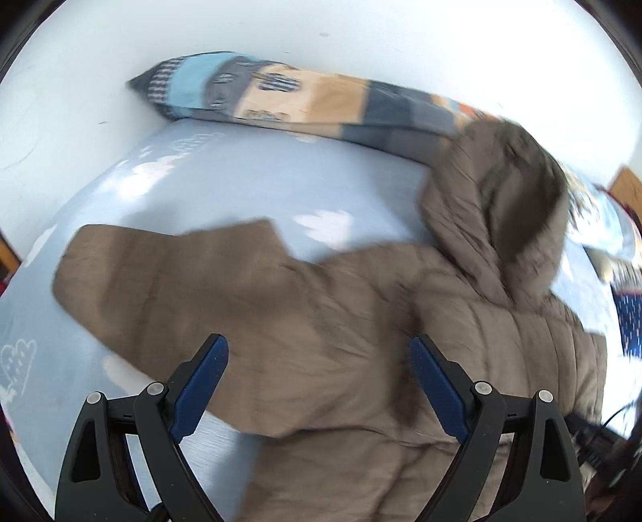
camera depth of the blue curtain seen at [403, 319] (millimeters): No blue curtain in this image.
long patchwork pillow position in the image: [305, 100]
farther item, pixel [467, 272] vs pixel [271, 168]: pixel [271, 168]
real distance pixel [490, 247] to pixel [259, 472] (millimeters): 403
